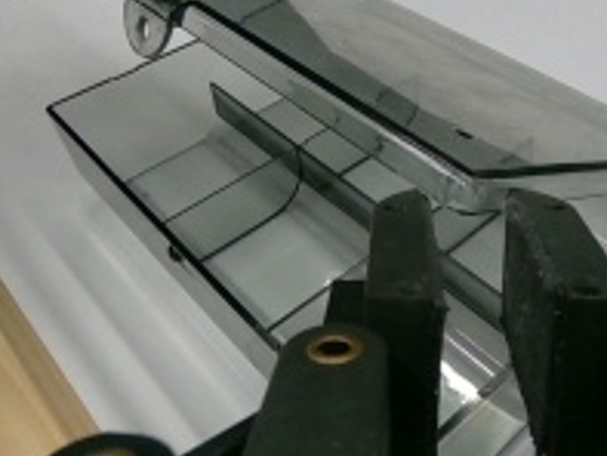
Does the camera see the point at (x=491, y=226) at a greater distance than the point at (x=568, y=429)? yes
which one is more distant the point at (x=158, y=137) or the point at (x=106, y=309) the point at (x=158, y=137)
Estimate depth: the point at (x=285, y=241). 244 mm
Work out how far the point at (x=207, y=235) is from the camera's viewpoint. 239 mm
